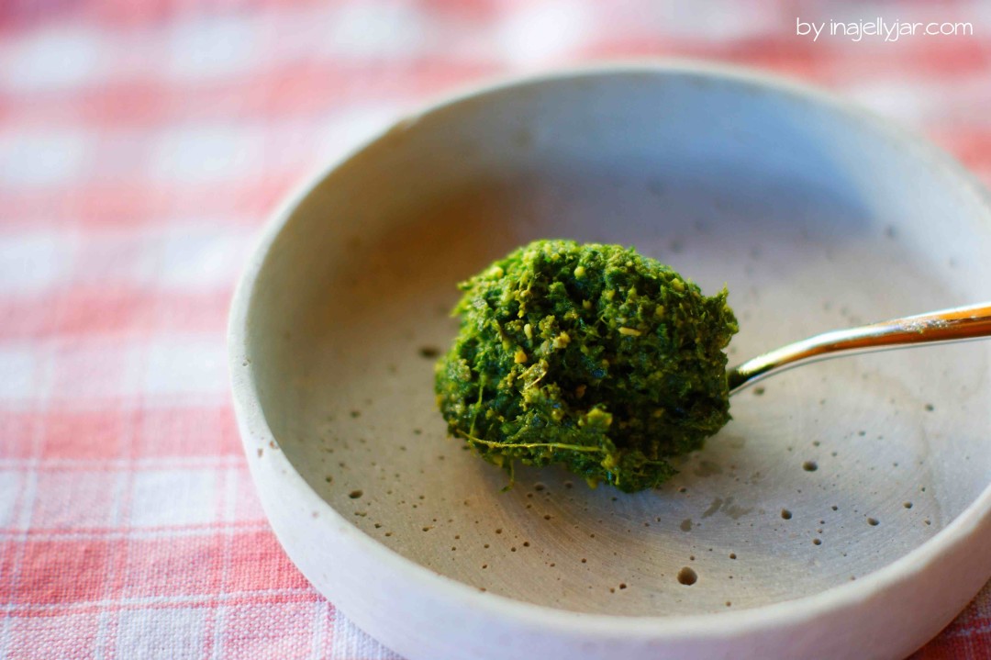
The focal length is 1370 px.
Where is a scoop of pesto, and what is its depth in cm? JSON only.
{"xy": [587, 363], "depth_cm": 20.3}
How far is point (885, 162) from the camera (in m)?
0.25
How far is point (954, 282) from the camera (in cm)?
23.8
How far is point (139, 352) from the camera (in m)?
0.26
